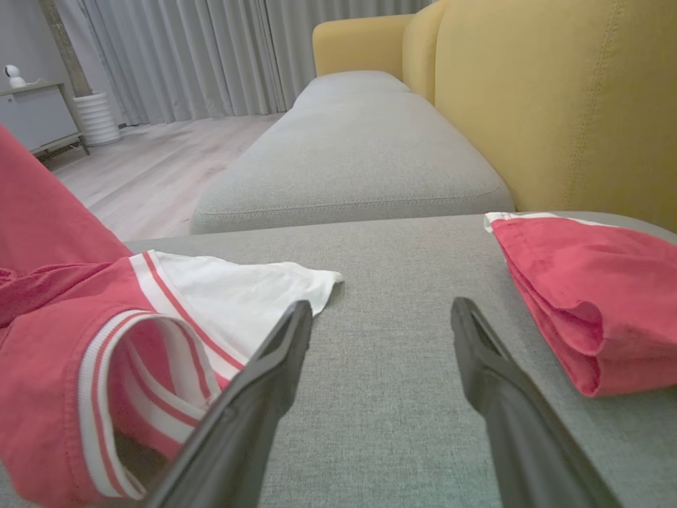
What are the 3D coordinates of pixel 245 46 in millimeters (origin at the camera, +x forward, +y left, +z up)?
(3322, 823, 1848)

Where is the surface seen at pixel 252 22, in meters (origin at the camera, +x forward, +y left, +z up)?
(3.234, 0.741, 2.010)

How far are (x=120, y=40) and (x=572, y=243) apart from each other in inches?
167.44

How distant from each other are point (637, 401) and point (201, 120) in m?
4.01

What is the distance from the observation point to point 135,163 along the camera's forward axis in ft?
7.82

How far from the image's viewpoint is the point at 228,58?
339.0 centimetres

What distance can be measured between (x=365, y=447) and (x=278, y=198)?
47.4 cm

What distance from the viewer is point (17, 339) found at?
165 millimetres

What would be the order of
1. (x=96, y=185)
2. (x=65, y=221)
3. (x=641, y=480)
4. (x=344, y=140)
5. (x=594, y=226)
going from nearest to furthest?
(x=641, y=480)
(x=594, y=226)
(x=65, y=221)
(x=344, y=140)
(x=96, y=185)

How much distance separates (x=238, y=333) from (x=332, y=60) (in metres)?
2.79

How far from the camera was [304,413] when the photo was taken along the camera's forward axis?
0.18m

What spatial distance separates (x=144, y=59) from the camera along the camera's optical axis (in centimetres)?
346.1

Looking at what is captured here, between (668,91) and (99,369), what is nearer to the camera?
(99,369)

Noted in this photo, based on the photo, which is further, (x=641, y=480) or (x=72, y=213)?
(x=72, y=213)

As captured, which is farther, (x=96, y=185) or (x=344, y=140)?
(x=96, y=185)

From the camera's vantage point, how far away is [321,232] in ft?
1.30

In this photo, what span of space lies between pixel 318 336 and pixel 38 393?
138mm

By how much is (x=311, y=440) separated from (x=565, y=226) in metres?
0.23

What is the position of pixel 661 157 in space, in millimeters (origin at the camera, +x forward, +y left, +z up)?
(431, -442, 135)

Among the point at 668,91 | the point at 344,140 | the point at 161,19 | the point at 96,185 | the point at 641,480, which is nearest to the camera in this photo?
the point at 641,480

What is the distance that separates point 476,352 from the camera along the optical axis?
0.260 feet

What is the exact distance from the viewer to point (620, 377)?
0.476 feet

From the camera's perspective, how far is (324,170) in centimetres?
62.7
